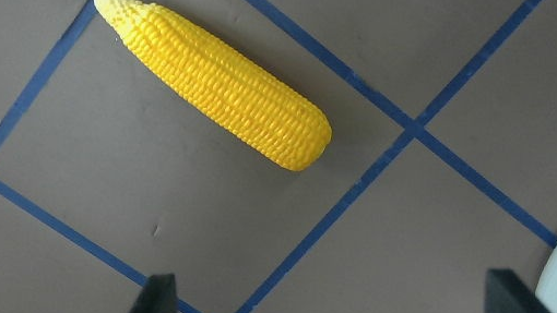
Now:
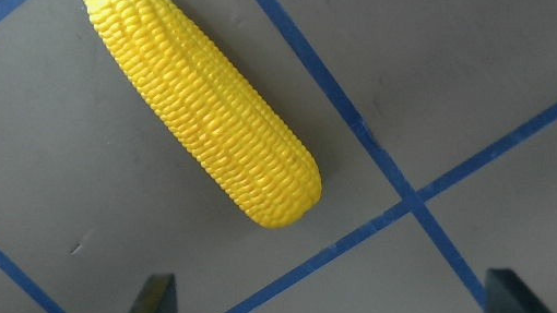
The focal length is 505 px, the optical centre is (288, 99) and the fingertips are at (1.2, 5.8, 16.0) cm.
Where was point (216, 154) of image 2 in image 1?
[241, 119]
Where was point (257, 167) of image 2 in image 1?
[274, 122]
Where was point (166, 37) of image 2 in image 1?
[182, 41]
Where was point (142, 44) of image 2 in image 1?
[165, 50]
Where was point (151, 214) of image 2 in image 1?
[207, 188]
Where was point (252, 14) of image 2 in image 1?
[245, 10]
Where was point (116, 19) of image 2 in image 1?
[142, 37]
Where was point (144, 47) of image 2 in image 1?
[168, 52]
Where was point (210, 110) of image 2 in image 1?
[227, 87]
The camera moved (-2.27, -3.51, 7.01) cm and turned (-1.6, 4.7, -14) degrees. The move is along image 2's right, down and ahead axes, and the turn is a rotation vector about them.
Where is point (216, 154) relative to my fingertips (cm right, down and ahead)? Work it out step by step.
Match in image 1: (241, 119)
Lens distortion: small
Corrected for the turn = (241, 119) rotated by (1.6, -4.7, 14) degrees = (197, 88)
Disparity in y = 88 − 154 = -66 px
Pixels from centre = 88 − 99 = -11 px
Depth = (focal length × move down − pixels from centre × move ahead) / disparity = (505 × (-3.51) − (-11) × 7.01) / (-66) = (-1772.55 − (-77.11)) / (-66) = -1695.44 / (-66) = 25.7 cm
Right of the camera = (x − centre x) × depth / focal length = (216 − 288) × 25.7 / 505 = -3.7 cm
Down from the camera = (y − centre y) × depth / focal length = (154 − 99) × 25.7 / 505 = 2.8 cm
Offset = (right, down, depth) − fingertips = (-3.7, 2.8, 25.7) − (1.2, 5.8, 16.0) = (-4.9, -3.0, 9.7) cm
Is that point where the fingertips would close? no
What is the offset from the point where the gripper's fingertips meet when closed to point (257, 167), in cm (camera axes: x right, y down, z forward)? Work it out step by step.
Match in image 1: (274, 122)
Lens distortion: small
Corrected for the turn = (274, 122) rotated by (1.6, -4.7, 14) degrees = (229, 99)
Disparity in y = 99 − 167 = -68 px
Pixels from centre = 99 − 99 = 0 px
Depth = (focal length × move down − pixels from centre × move ahead) / disparity = (505 × (-3.51) − 0 × 7.01) / (-68) = (-1772.55 − 0) / (-68) = -1772.55 / (-68) = 26.1 cm
Right of the camera = (x − centre x) × depth / focal length = (257 − 288) × 26.1 / 505 = -1.6 cm
Down from the camera = (y − centre y) × depth / focal length = (167 − 99) × 26.1 / 505 = 3.5 cm
Offset = (right, down, depth) − fingertips = (-1.6, 3.5, 26.1) − (1.2, 5.8, 16.0) = (-2.8, -2.3, 10.1) cm
Is that point where the fingertips would close? no
